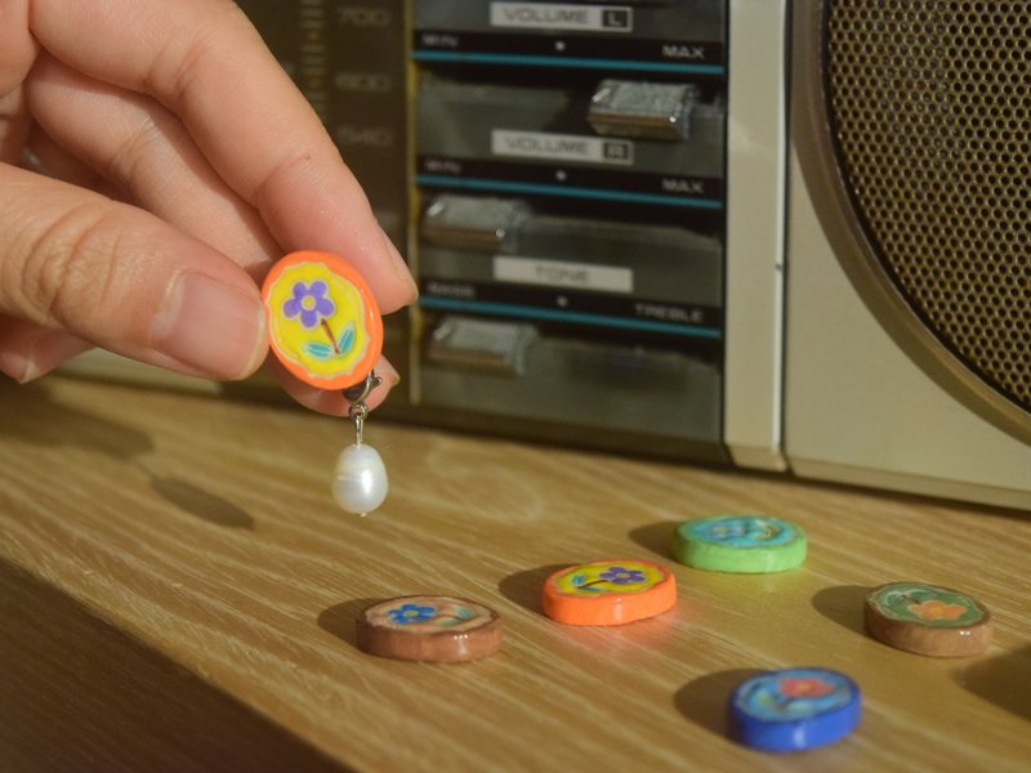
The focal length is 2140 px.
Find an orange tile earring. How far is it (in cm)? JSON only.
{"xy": [331, 353], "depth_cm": 29.4}
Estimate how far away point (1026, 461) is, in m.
0.31
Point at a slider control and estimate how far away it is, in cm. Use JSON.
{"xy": [642, 110], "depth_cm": 32.1}
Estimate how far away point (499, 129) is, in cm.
33.8
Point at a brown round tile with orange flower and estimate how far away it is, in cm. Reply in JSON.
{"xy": [928, 620], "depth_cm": 26.9}
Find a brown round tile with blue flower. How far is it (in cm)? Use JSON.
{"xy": [429, 629], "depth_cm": 26.5}
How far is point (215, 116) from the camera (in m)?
0.31
